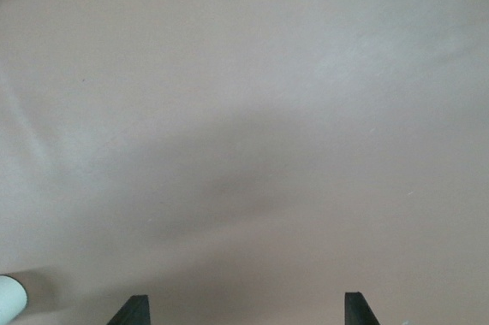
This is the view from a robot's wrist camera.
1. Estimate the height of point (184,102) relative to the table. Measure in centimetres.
Its height is 0.0 centimetres.
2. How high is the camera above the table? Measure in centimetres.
It's 47.9 centimetres up.
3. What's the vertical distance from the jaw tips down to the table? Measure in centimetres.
The tips are 33.5 centimetres up.
